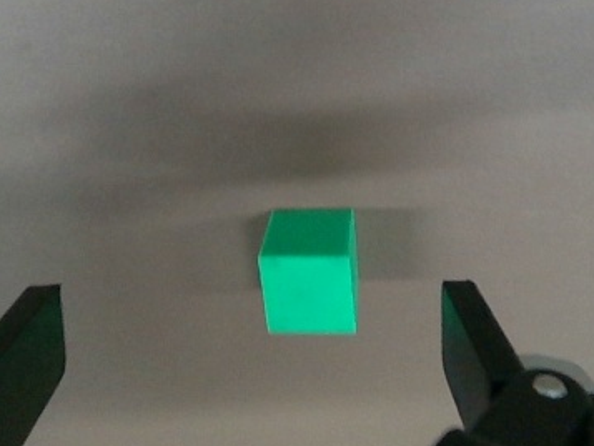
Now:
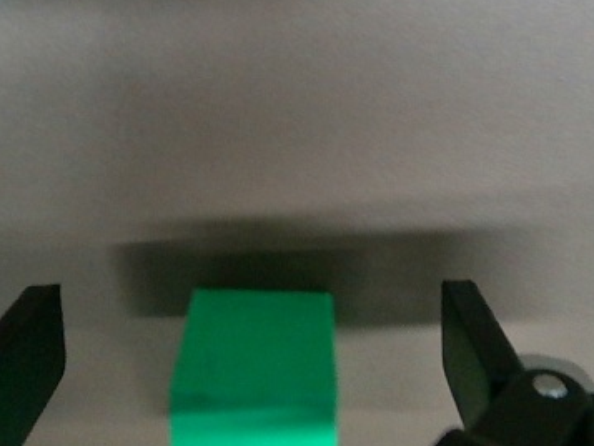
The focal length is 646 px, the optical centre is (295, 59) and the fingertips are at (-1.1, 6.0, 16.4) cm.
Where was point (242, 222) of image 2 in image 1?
[301, 175]
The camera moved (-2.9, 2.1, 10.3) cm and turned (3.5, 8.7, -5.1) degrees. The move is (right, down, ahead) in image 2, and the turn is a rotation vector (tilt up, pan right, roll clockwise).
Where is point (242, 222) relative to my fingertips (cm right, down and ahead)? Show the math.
In image 1: (301, 175)
Lens distortion: small
Corrected for the turn = (301, 175) rotated by (-3.5, -8.7, 5.1) degrees = (189, 213)
Shift in x = 189 − 242 = -53 px
Pixels from centre = 189 − 295 = -106 px
Depth = (focal length × move right − pixels from centre × move ahead) ÷ shift = (646 × (-2.9) − (-106) × 10.3) ÷ (-53) = (-1873.4 − (-1091.8)) ÷ (-53) = -781.6 ÷ (-53) = 14.7 cm
Right of the camera = (x − centre x) × depth ÷ focal length = (242 − 295) × 14.7 ÷ 646 = -1.2 cm
Down from the camera = (y − centre y) × depth ÷ focal length = (222 − 59) × 14.7 ÷ 646 = 3.7 cm
Offset = (right, down, depth) − fingertips = (-1.2, 3.7, 14.7) − (-1.1, 6.0, 16.4) = (-0.1, -2.3, -1.7) cm
Would the fingertips close on that exact spot? no
